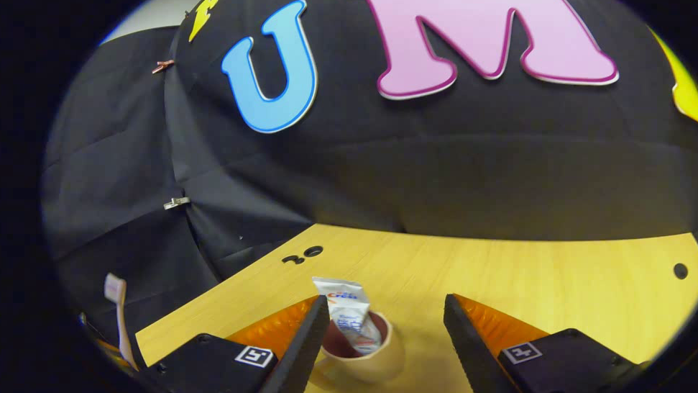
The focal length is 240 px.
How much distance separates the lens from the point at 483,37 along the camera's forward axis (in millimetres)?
190

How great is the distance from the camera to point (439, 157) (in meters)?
0.34

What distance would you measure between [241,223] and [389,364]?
0.72 meters

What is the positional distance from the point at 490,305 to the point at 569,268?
169mm

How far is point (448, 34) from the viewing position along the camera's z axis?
0.21 metres

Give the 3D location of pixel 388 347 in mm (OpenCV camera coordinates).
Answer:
(30, 154, 165)

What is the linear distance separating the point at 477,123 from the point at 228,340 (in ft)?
1.19

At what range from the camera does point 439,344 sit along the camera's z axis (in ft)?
0.73

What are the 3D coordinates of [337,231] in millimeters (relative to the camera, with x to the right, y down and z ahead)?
(-33, 109, 635)

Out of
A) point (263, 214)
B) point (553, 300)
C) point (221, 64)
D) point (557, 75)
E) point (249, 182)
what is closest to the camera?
point (557, 75)

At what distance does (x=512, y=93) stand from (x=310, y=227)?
2.123 feet

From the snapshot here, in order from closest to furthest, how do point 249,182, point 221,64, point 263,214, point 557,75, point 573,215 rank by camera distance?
point 557,75 → point 573,215 → point 221,64 → point 249,182 → point 263,214

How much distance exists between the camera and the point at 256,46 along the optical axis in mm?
377

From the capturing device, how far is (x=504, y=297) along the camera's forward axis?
25.4cm

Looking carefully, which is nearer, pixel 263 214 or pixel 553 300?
pixel 553 300

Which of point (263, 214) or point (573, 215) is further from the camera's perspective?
point (263, 214)

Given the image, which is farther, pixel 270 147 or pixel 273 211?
pixel 273 211

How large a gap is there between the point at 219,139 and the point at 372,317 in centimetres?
67.0

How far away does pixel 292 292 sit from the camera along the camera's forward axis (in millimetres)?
422

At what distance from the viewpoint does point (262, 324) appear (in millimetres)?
103

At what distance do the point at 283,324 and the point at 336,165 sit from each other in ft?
1.31

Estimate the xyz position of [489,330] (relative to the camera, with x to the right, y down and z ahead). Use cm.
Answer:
(6.6, 7.5, 7.9)

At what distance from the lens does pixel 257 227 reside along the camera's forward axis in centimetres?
75.2
